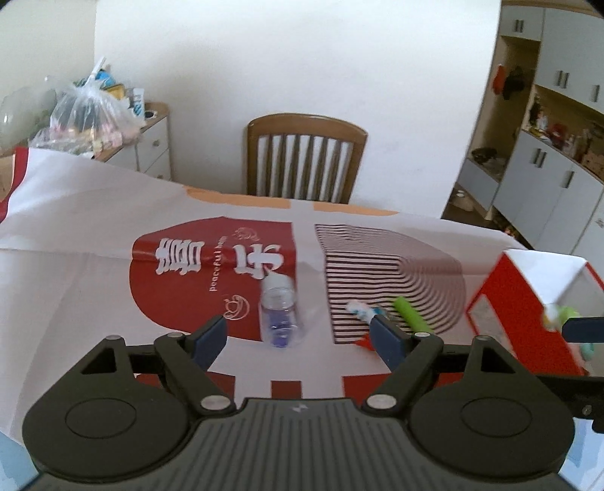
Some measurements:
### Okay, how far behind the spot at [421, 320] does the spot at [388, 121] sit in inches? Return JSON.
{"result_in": 28.2}

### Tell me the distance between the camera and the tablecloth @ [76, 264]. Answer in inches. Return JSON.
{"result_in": 11.7}

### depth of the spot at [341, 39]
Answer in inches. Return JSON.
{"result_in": 31.4}

